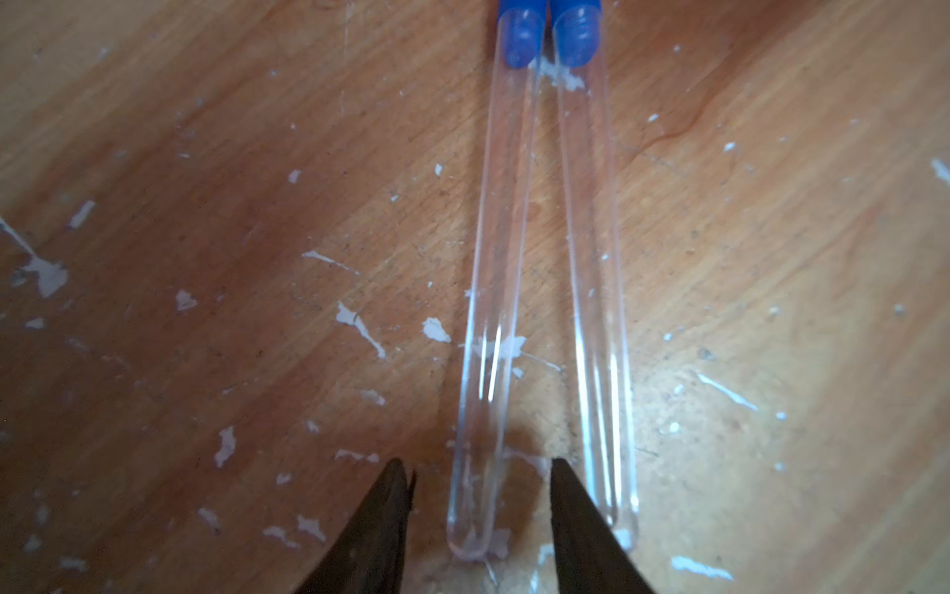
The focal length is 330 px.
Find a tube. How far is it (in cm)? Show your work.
Pixel: (509, 83)
Endpoints: (472, 276), (519, 281)
Size in pixels = √((519 - 472)² + (281 - 276)²) = 47 px
Actual size ≈ 1.5 cm
Distance = focal length · actual size / size in pixels = 330 · 1.5 / 47 = 10.5 cm
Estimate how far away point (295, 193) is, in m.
0.108
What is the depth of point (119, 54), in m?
0.110
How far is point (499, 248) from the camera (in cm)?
10.8
